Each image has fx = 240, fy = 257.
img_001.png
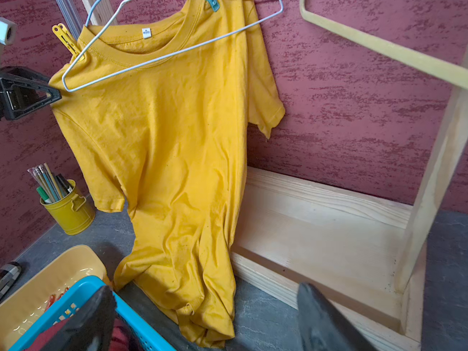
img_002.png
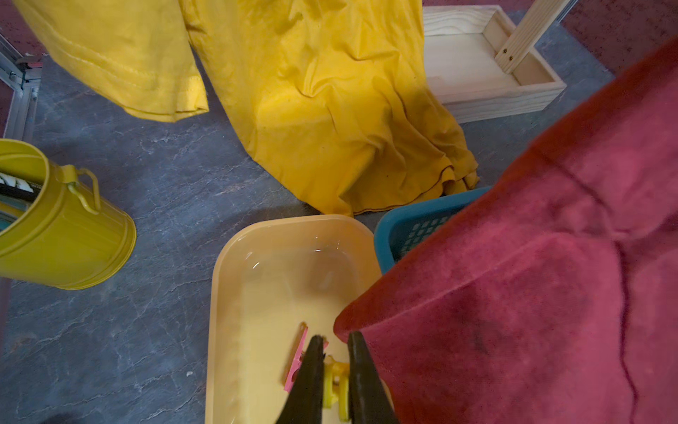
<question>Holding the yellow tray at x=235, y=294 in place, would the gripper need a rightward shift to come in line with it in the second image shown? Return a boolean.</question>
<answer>False</answer>
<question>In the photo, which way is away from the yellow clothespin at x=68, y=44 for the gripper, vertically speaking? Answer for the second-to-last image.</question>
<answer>down</answer>
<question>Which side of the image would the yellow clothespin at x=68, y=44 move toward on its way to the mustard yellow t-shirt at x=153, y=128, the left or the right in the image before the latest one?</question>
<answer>right</answer>
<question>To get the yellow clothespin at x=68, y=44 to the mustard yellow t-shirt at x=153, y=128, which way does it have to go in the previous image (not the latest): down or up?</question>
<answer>down</answer>
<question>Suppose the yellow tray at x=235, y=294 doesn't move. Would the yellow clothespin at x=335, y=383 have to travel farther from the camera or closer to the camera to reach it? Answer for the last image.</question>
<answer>farther</answer>
